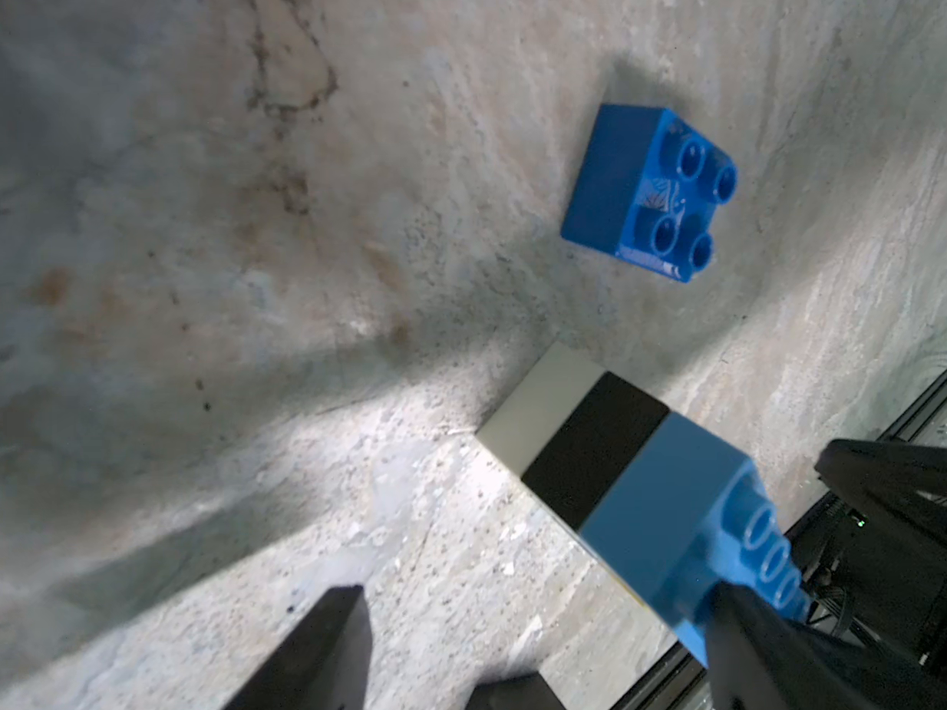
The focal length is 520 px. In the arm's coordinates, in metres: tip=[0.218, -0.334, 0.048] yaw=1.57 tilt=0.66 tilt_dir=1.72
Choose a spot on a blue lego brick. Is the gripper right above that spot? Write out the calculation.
Blue lego brick: at (658, 178)
Spot straight below the gripper: (431, 485)
Offset right in the picture: about 0.052 m
Offset up in the picture: about 0.066 m
Picture right, in the arm's axes = (cos(yaw), sin(yaw)) = (cos(1.57), sin(1.57)) = (0.001, 1.000)
Picture up, in the arm's axes = (-sin(yaw), cos(yaw)) = (-1.000, 0.001)
Move = offset right * picture right + offset up * picture up = 0.052 * (0.001, 1.000) + 0.066 * (-1.000, 0.001) = (-0.066, 0.052) m
Goal = tip + move = (0.218, -0.334) + (-0.066, 0.052) = (0.152, -0.282) m
Distance to move = sqrt((-0.066)^2 + 0.052^2) = 0.084 m
Lined up (within 0.02 m)? 0.084 >= 0.02, so no
